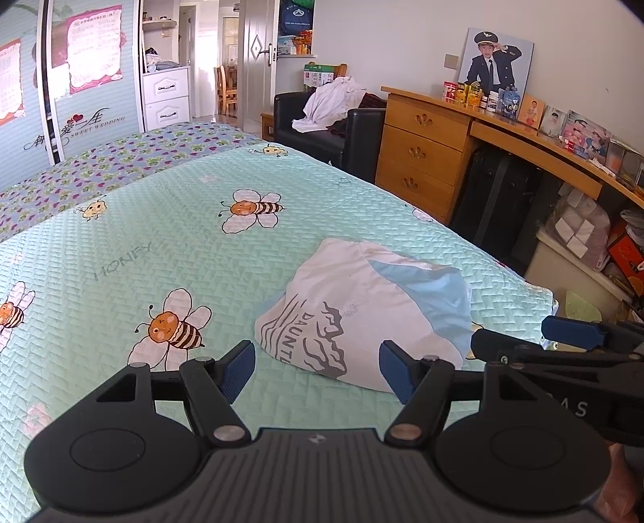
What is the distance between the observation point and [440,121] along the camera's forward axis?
40.21 inches

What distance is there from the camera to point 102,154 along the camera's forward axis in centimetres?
96.6

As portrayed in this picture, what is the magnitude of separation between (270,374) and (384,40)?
6.731ft

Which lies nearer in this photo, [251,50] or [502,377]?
[502,377]

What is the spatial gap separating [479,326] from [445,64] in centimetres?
162.2

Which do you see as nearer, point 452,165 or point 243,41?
point 452,165

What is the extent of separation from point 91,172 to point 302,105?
4.186 ft

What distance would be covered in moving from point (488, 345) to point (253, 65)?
3044 millimetres

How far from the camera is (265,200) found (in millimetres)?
626

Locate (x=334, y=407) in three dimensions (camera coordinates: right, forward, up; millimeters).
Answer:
(18, 287, -139)

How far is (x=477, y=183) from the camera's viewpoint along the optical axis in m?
1.072

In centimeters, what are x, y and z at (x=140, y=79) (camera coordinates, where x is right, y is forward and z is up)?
(-130.9, 158.7, 143.6)

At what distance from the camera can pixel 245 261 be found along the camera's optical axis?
0.465 m

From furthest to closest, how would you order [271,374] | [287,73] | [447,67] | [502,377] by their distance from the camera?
[287,73], [447,67], [271,374], [502,377]

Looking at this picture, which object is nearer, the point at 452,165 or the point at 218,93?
the point at 452,165

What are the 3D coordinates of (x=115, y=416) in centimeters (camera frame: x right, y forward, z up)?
(-5.1, 5.6, -3.6)

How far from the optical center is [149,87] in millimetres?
1664

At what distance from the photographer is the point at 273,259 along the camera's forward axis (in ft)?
1.552

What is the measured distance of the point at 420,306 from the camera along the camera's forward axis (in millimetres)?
380

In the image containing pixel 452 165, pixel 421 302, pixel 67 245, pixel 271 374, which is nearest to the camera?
pixel 271 374

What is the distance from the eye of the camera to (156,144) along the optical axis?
39.76 inches

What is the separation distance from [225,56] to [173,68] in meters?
2.890

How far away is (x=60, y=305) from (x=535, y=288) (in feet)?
2.815
